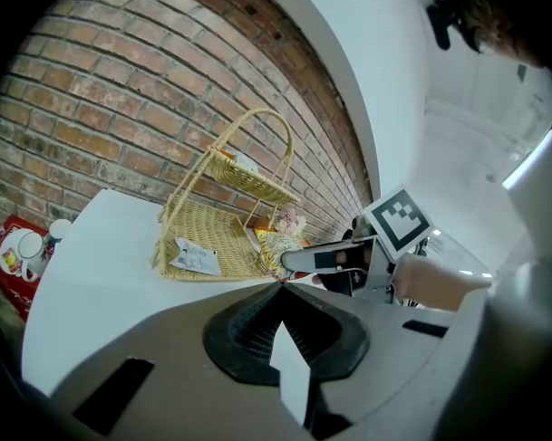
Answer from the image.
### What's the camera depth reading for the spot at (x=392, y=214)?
Around 11.9 cm

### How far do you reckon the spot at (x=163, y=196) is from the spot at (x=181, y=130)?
Around 19.1 cm

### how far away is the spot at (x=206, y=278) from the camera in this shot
Around 18.8 cm

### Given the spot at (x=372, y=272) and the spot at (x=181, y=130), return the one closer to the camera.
The spot at (x=372, y=272)

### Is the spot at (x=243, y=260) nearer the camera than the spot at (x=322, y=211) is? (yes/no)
Yes

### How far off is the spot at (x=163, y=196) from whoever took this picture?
Around 33.0 cm

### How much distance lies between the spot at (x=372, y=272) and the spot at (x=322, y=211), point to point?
Around 77.2 cm

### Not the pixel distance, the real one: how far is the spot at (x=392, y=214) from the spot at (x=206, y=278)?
Around 25.9 cm

